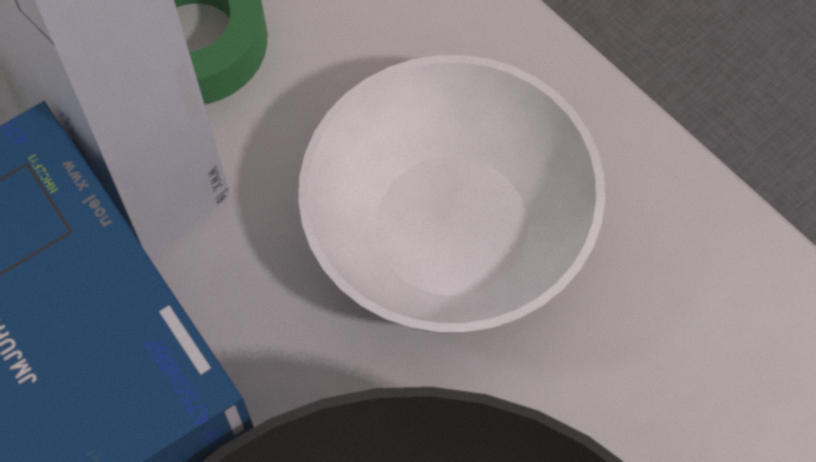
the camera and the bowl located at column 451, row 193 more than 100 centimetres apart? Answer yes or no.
no
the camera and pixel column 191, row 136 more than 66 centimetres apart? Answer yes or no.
no
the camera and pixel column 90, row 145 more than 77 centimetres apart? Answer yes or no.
no
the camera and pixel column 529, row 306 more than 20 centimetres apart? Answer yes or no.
yes
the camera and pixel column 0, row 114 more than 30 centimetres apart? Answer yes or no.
yes
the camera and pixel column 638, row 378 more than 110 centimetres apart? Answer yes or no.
no
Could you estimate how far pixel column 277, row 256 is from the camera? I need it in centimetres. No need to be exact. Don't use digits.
fifty-seven centimetres
